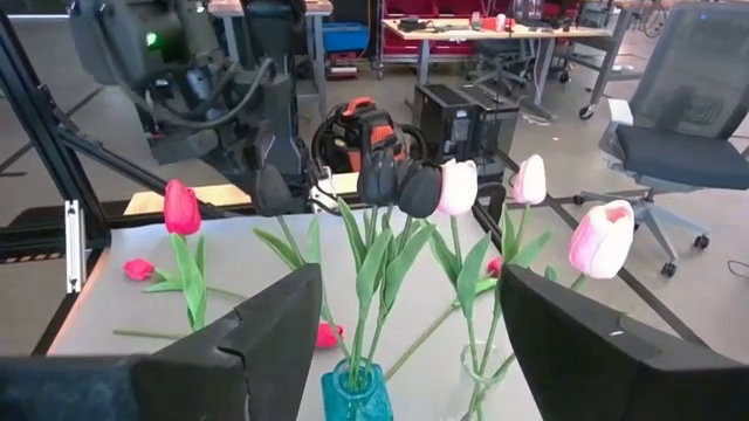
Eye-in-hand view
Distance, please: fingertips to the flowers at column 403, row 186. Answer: 19.0 cm in a straight line.
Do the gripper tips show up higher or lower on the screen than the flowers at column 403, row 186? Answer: The gripper tips are lower in the photo.
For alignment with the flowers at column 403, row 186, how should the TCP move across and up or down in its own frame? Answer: It's 1.0 cm right and 2.9 cm down.
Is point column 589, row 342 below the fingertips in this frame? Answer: Yes.
